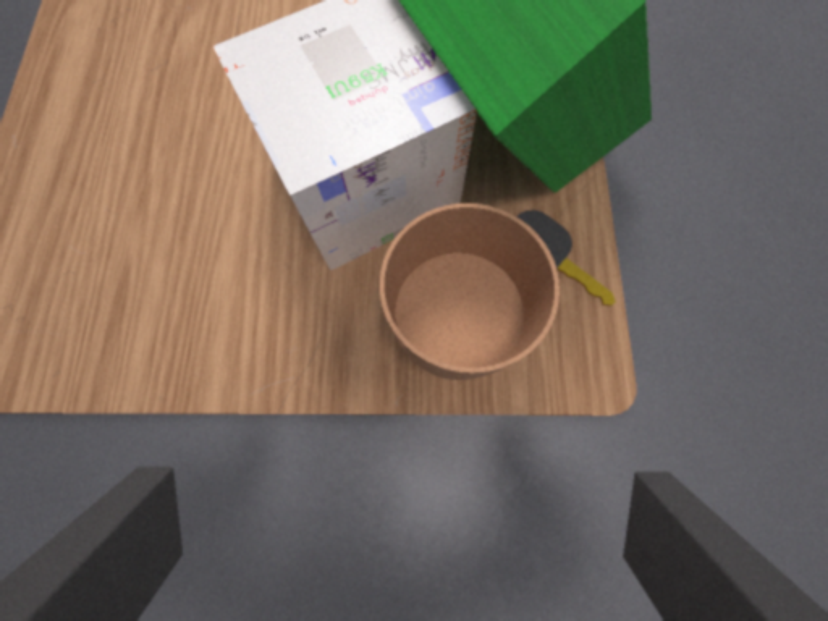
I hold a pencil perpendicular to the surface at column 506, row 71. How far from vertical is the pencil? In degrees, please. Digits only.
34
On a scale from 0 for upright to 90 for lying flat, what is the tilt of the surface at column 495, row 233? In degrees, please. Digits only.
3
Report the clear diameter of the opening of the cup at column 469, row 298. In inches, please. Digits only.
2
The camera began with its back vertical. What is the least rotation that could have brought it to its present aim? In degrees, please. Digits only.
74
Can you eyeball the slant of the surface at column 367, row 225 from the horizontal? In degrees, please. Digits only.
90
